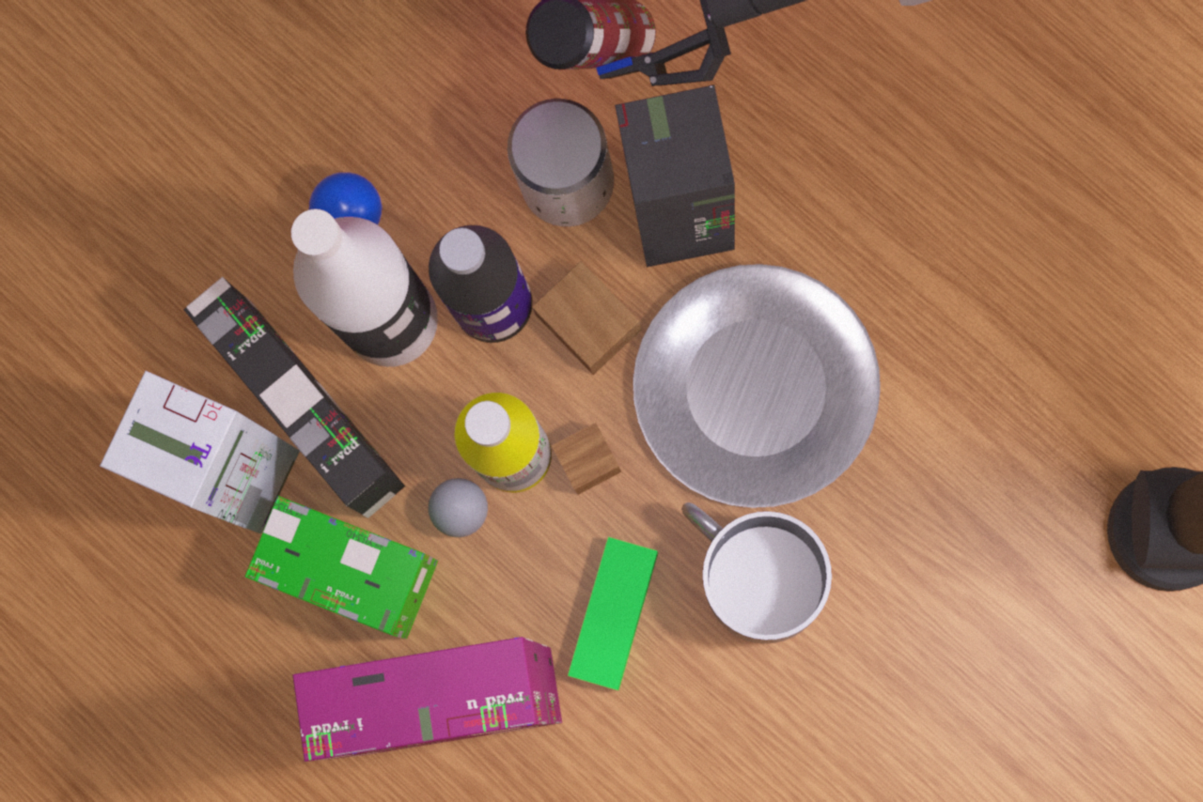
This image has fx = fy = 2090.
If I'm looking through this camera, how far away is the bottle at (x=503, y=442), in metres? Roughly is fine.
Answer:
1.5
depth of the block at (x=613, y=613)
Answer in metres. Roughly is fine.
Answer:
1.6
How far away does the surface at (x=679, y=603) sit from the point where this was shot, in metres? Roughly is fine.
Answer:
1.6
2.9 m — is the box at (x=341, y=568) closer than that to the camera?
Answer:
Yes
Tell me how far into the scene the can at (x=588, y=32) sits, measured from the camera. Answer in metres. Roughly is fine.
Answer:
1.5
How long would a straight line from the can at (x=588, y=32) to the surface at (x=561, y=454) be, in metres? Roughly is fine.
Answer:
0.3
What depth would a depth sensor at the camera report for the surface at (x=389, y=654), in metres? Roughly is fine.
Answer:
1.6
